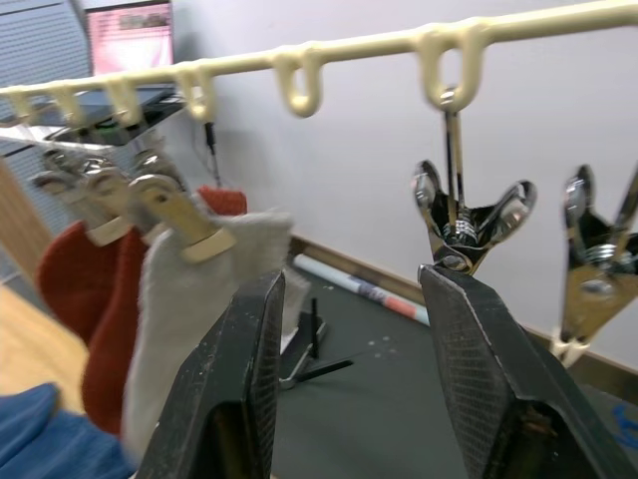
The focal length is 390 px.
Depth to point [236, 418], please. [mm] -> 61 millimetres
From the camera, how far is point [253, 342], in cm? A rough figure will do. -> 7 centimetres
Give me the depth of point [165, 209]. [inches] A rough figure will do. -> 6 inches
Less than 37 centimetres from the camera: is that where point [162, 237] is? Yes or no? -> Yes
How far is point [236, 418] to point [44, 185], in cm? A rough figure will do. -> 17 centimetres
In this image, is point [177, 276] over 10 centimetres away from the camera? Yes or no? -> Yes
